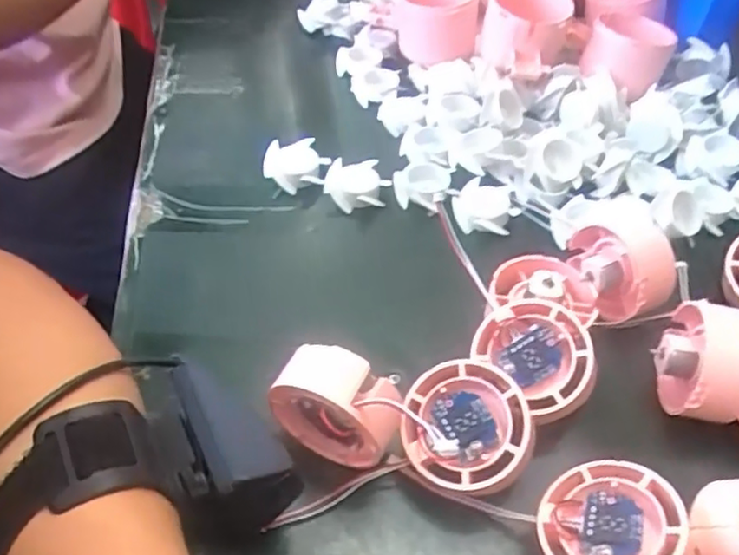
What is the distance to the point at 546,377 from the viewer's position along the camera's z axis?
11.83 inches

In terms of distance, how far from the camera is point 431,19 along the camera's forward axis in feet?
1.60

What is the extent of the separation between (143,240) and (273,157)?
9.5 cm

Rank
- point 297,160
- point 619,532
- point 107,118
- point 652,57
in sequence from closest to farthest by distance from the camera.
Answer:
1. point 619,532
2. point 297,160
3. point 652,57
4. point 107,118

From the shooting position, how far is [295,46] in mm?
522

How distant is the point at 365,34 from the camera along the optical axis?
21.02 inches

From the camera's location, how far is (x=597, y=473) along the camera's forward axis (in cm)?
27.0

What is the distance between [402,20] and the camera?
0.49m

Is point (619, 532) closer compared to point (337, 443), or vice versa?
point (619, 532)

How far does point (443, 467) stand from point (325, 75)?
34.1cm

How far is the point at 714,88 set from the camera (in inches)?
18.00

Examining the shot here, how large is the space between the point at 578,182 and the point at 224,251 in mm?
223

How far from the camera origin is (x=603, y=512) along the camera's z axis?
260 mm

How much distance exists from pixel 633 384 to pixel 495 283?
8.7 centimetres

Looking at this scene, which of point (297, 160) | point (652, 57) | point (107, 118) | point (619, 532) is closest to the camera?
point (619, 532)

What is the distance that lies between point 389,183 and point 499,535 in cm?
21.7

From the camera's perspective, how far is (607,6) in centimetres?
48.1

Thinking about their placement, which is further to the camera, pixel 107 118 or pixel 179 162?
pixel 107 118

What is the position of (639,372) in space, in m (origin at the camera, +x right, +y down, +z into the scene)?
(0.140, 0.049, 0.343)

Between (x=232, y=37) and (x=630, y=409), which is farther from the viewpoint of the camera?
(x=232, y=37)

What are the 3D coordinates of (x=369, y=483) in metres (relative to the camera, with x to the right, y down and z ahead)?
(0.000, 0.089, 0.288)

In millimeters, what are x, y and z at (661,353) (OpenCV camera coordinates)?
(139, 36, 315)

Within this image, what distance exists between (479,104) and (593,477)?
0.26 m
